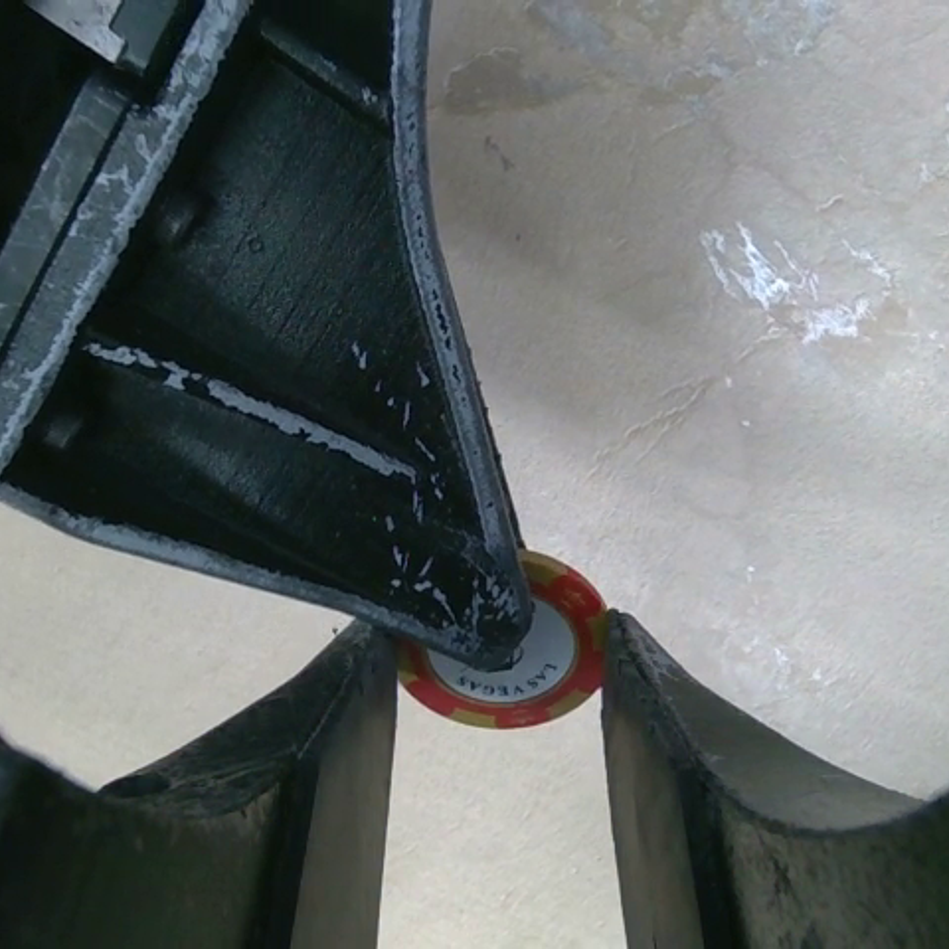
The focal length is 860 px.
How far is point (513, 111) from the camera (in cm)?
21.0
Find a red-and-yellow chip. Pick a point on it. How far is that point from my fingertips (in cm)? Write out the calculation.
Where the fingertips would meet: pixel (503, 638), depth ≈ 14.8 cm
Red-and-yellow chip: pixel (513, 696), depth ≈ 15.4 cm
Forward = object depth − fingertip depth = 15.4 − 14.8 = 0.6 cm
Right of the fingertips ≈ 0.2 cm
Down from the fingertips ≈ 1.2 cm
Distance = √(forward² + right² + down²) = √(0.6² + 0.2² + 1.2²) = 1.4 cm
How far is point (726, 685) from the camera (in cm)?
24.7
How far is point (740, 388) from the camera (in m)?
0.222
